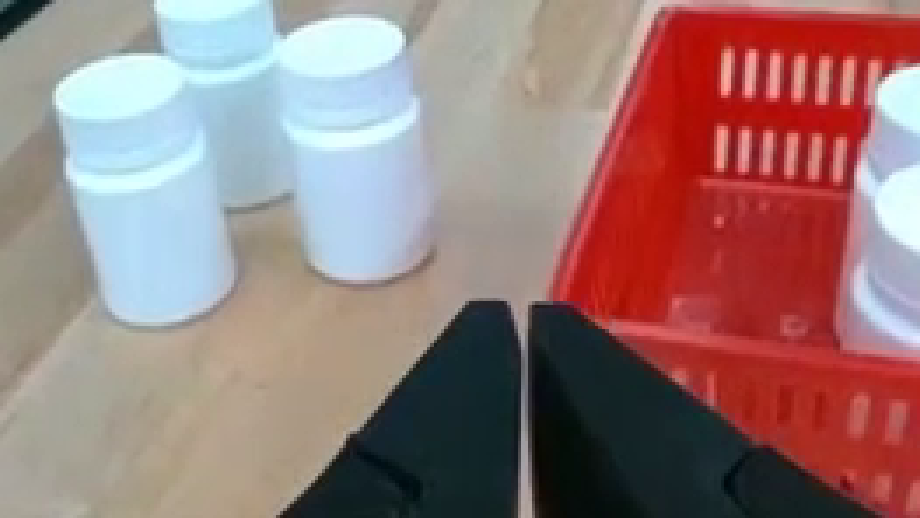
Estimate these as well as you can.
To place the round white cap at [344, 57] at the red basket at [708, 225], would a person move it down or up in the picture?
Down

Is the round white cap at [344, 57] over 5.9 cm across?
No

If the round white cap at [344, 57] were picked up and set down at the red basket at [708, 225], which way would it have moved across the image: left or right?
Right

